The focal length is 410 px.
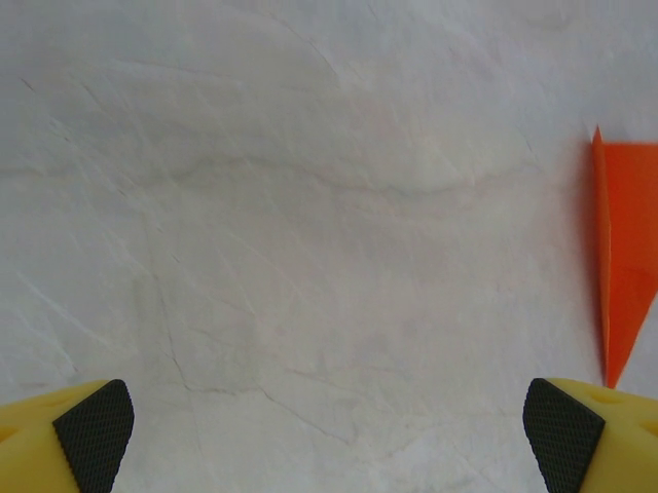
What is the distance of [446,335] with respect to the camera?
251 millimetres

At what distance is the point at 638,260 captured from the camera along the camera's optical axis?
306mm

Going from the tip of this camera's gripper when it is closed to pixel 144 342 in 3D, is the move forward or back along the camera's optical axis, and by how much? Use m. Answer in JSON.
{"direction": "forward", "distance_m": 0.090}

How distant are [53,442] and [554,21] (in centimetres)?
42.1

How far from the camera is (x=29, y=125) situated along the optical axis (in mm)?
174

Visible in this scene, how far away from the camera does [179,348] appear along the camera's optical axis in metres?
0.188

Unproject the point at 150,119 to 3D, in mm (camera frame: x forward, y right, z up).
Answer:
(195, -84, 62)

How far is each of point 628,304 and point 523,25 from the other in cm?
23.3

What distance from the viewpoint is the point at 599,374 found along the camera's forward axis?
305 millimetres

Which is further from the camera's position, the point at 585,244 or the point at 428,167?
the point at 585,244

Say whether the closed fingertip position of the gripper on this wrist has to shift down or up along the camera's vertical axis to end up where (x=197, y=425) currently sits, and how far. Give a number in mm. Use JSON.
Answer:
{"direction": "down", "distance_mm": 48}

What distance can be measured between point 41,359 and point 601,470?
0.630 feet

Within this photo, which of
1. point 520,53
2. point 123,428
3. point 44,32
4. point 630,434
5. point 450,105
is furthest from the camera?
point 520,53

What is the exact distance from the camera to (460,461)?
0.244m

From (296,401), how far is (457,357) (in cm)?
10.8

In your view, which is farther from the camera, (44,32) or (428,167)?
(428,167)

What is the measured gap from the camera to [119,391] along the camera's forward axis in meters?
0.089

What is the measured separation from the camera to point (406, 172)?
25.3cm

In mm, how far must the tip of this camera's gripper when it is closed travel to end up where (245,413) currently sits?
120

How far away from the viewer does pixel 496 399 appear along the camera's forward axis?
261 mm

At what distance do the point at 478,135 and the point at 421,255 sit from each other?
102 millimetres

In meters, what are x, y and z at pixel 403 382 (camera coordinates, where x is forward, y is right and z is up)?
(0.235, 0.047, -0.079)

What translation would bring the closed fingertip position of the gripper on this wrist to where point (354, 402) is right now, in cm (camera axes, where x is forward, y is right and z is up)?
(12.8, 1.6, -4.9)

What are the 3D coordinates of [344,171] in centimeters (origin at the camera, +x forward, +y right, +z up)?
(23.6, 1.3, 4.5)

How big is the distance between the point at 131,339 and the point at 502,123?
27.8cm

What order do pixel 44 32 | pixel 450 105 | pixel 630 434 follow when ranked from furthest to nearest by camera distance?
pixel 450 105 → pixel 44 32 → pixel 630 434

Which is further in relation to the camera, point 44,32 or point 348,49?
point 348,49
